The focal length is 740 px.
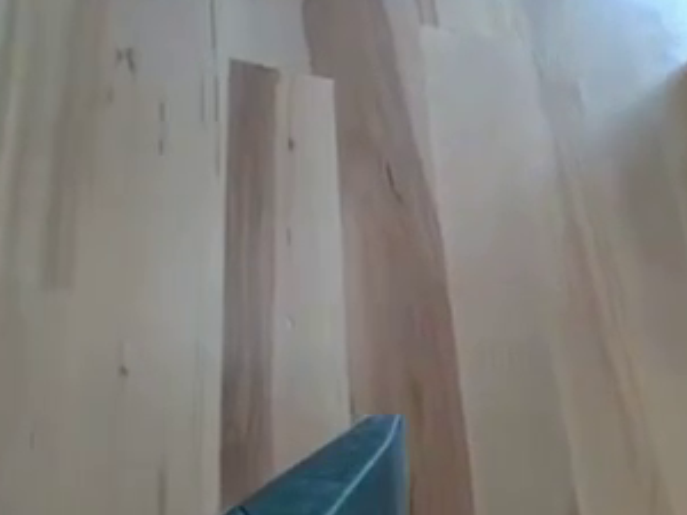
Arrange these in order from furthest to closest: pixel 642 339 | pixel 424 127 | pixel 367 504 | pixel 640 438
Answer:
pixel 424 127, pixel 642 339, pixel 640 438, pixel 367 504

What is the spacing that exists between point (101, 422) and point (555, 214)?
0.209 metres

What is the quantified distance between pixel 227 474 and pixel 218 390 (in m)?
0.029

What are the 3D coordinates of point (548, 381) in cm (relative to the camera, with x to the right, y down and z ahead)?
(8.4, 5.1, 29.3)

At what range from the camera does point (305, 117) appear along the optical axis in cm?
33.0

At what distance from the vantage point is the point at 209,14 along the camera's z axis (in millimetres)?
344

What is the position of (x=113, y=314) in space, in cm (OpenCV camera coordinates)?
(-7.4, 2.0, 26.6)

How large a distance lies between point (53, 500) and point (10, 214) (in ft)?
0.323

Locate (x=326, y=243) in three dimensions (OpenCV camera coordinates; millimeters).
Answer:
(-5, -5, 301)

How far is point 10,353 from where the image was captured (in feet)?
0.827

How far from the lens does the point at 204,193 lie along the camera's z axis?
0.298 m

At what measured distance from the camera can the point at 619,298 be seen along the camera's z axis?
324 millimetres

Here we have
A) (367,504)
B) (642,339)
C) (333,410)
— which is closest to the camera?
(367,504)

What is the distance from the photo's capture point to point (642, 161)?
1.225 ft

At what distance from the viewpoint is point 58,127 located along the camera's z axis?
298 millimetres

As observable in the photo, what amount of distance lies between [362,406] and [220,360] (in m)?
0.052

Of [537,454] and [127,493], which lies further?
[537,454]

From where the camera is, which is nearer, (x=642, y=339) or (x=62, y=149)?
(x=62, y=149)

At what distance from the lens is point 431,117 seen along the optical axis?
34.9cm

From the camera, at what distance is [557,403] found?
11.37 inches

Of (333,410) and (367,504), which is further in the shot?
(333,410)

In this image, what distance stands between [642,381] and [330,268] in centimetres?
14.3

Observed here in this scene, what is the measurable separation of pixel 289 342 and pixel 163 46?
137 millimetres
